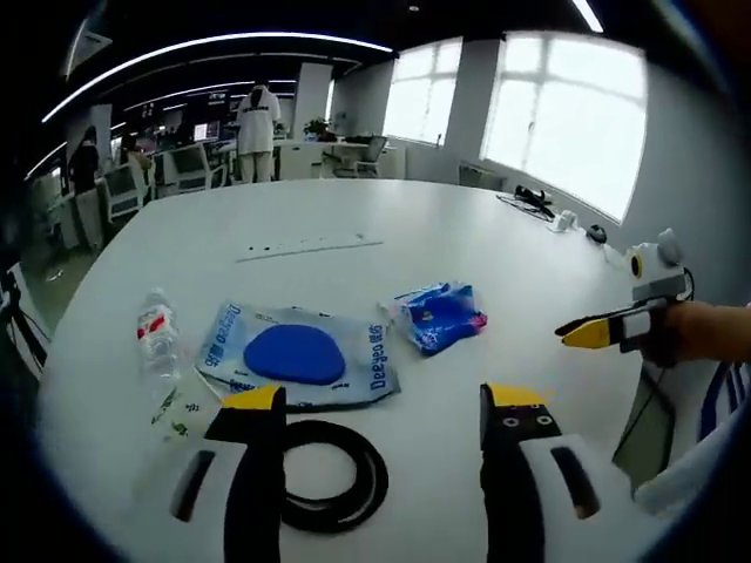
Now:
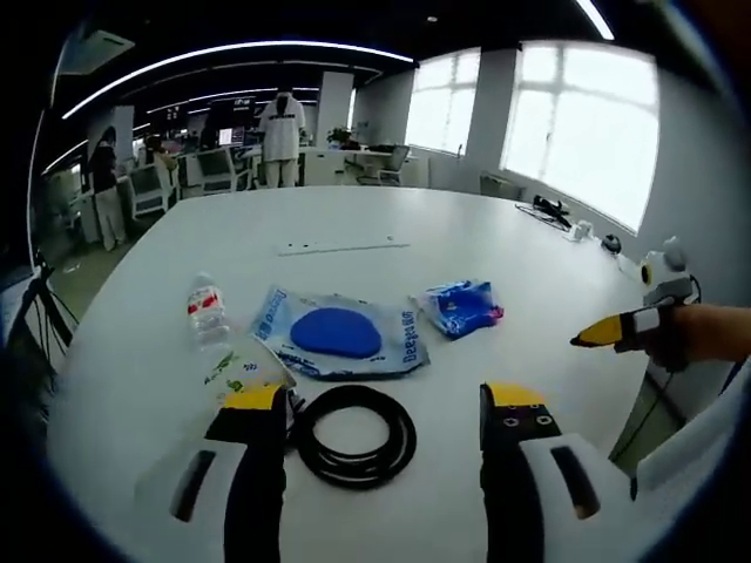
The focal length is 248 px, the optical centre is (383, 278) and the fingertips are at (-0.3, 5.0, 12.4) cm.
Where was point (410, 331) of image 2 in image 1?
[378, 350]
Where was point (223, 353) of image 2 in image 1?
[168, 389]
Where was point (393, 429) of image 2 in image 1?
[361, 468]
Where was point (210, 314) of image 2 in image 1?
[157, 339]
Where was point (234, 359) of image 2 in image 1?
[176, 397]
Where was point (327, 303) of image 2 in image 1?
[285, 318]
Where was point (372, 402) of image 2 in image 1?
[336, 438]
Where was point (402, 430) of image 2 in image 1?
[371, 469]
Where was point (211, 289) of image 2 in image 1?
[160, 309]
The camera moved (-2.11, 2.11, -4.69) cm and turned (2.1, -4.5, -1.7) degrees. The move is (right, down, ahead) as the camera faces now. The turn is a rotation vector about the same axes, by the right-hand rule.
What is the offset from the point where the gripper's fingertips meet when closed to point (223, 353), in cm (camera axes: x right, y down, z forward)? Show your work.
In image 1: (168, 389)
Lens distortion: too large to triangulate
Depth ≈ 19.1 cm
Right of the camera ≈ -15.1 cm
Down from the camera ≈ 7.1 cm
From the fingertips = (right, down, depth) − fingertips = (-15.1, 7.1, 19.1) − (-0.3, 5.0, 12.4) = (-14.8, 2.1, 6.7) cm
If I closed now, would that point be between the fingertips? no
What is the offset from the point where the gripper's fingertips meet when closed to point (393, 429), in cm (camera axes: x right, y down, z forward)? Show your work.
In image 1: (361, 468)
Lens distortion: too large to triangulate
Depth ≈ 19.8 cm
Right of the camera ≈ 1.0 cm
Down from the camera ≈ 14.0 cm
From the fingertips = (right, down, depth) − fingertips = (1.0, 14.0, 19.8) − (-0.3, 5.0, 12.4) = (1.3, 9.0, 7.4) cm
If I closed now, would that point be between the fingertips? no
